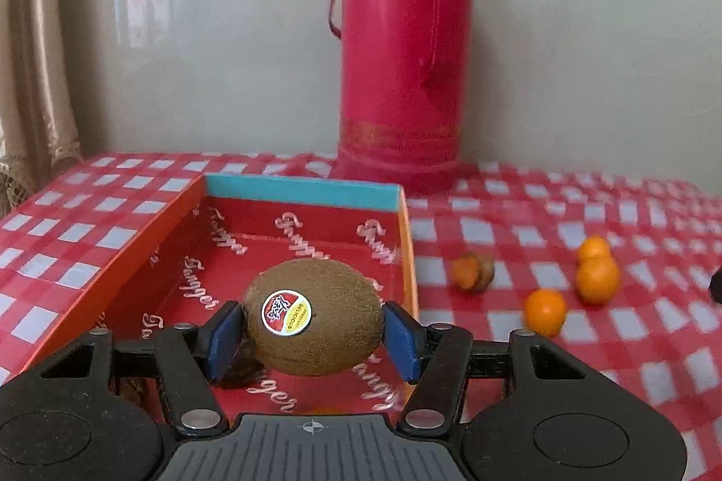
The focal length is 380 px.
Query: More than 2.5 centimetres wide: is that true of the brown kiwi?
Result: yep
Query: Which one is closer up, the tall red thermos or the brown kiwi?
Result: the brown kiwi
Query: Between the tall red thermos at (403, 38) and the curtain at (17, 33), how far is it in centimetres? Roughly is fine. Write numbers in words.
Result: fifty-seven centimetres
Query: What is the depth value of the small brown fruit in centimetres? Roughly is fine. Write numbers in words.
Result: twenty-five centimetres
